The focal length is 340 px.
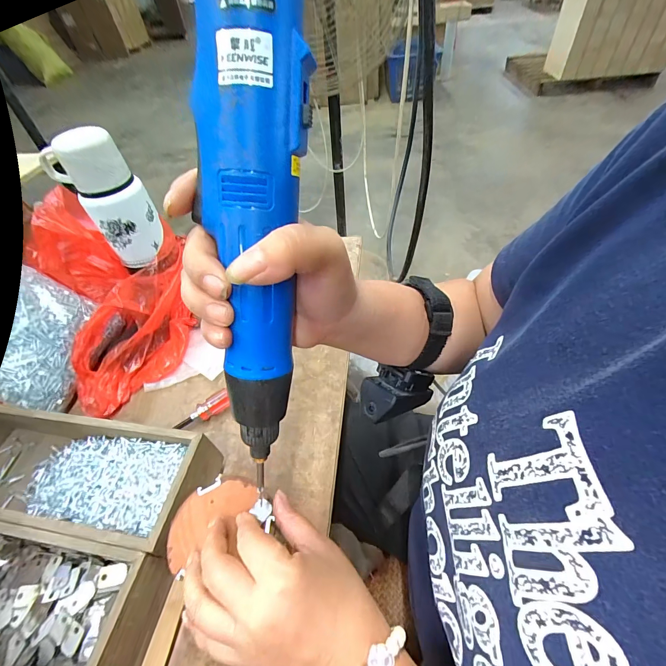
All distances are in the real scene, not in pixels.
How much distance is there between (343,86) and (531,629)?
1179 mm

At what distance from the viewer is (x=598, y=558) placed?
0.395 feet

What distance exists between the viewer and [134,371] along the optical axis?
1.502ft

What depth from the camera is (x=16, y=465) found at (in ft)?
1.255

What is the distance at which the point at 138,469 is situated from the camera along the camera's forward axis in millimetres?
331

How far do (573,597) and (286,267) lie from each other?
0.543 feet

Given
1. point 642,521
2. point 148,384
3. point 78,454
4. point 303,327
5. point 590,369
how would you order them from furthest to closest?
point 148,384, point 78,454, point 303,327, point 590,369, point 642,521

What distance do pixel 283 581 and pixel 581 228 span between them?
0.782 feet

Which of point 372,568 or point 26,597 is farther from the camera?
point 372,568

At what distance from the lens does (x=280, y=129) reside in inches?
5.90

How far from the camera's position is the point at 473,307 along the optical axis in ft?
0.868

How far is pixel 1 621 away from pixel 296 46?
449 mm

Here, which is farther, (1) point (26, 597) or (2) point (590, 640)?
(1) point (26, 597)

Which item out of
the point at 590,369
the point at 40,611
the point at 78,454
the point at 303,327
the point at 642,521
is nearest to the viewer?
the point at 642,521

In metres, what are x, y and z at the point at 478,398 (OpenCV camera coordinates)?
(0.083, 0.037, 0.195)

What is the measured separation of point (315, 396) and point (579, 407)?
320 millimetres

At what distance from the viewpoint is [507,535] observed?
0.489 feet

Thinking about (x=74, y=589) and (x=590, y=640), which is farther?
(x=74, y=589)

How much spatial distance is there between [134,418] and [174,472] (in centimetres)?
15.4

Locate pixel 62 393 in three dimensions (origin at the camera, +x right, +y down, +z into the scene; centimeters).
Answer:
(-33.5, 7.5, 42.5)

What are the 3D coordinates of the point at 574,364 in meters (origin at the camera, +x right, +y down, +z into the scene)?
(0.104, 0.014, 0.147)

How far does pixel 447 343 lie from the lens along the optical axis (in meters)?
0.261

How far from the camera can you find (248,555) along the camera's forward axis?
0.208 m
